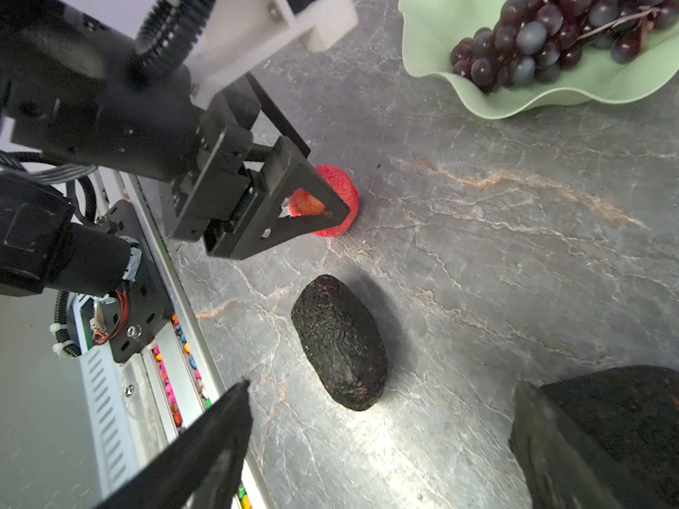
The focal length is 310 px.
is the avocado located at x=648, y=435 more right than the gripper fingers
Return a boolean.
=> True
